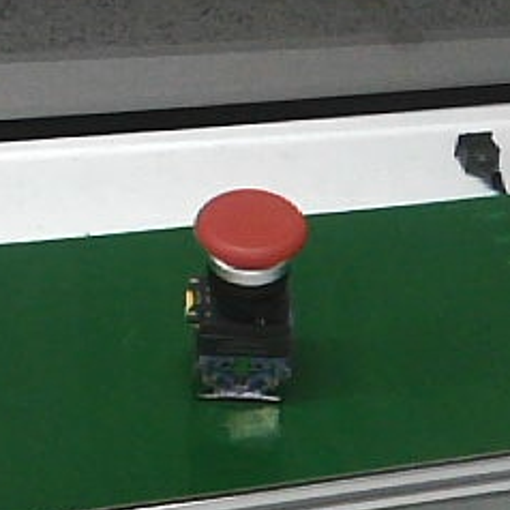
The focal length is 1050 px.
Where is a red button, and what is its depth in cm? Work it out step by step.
Position in the image: (247, 230)
Endpoints: (196, 229), (307, 229)
Span in pixels = 307 - 196 = 111 px
Actual span ~ 3.7 cm
Depth = focal length * actual span / span in pixels = 1050 * 3.7 / 111 = 35.0 cm
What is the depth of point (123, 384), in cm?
40.3
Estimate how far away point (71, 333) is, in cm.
42.0
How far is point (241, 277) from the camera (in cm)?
35.5
